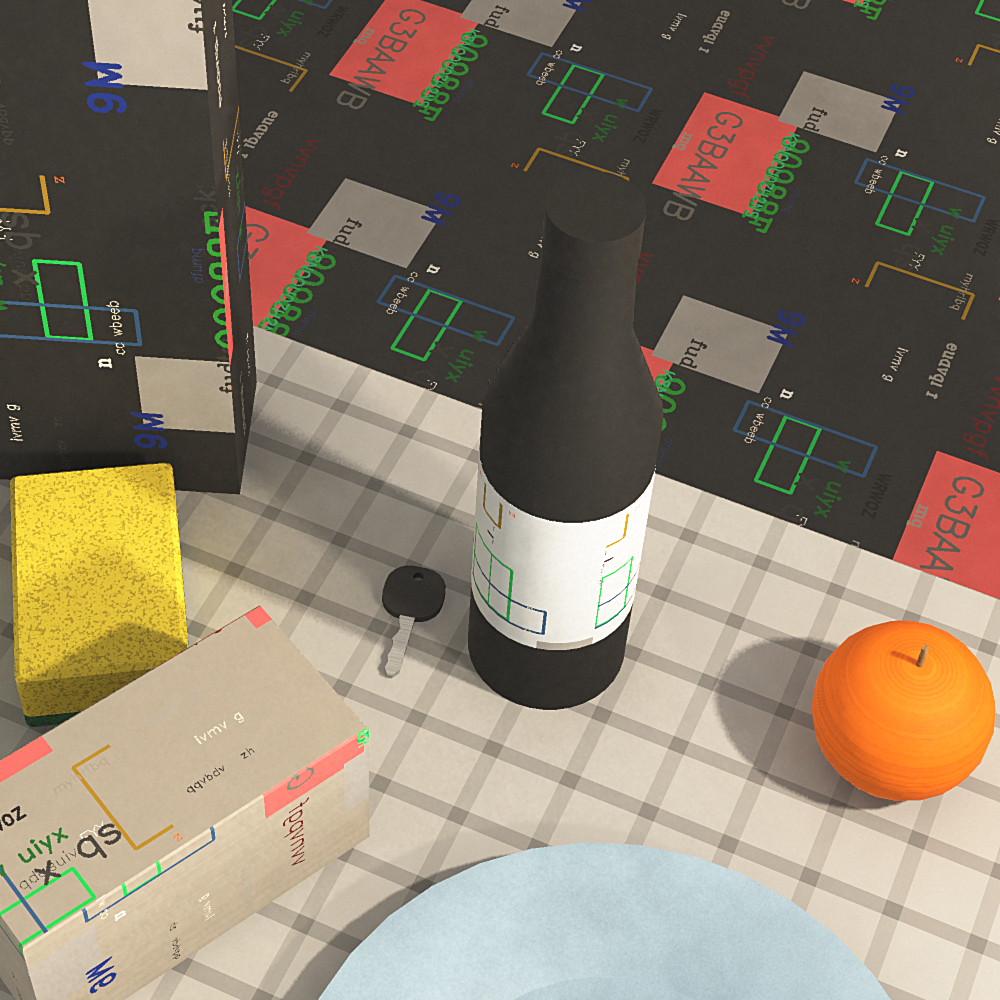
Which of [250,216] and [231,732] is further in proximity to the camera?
[250,216]

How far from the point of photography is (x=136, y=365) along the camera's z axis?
79.6 centimetres

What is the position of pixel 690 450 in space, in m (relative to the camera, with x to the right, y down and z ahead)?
(0.147, -0.038, 1.666)

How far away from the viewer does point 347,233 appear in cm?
179.2

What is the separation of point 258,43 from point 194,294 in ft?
4.00

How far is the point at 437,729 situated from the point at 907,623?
0.575ft

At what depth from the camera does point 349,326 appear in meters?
1.73

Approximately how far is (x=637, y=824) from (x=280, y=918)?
5.18 inches

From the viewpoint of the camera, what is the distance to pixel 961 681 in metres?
0.75

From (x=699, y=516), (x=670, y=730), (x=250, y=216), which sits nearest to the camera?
(x=670, y=730)

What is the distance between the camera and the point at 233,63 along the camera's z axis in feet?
2.46

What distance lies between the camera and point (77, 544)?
0.80 metres

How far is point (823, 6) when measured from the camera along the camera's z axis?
6.567 ft

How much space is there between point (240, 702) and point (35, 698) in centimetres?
10.1

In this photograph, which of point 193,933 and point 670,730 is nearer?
point 193,933

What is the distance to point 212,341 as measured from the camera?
0.78m

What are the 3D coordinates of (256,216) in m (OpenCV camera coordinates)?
(-0.204, -0.237, 1.799)
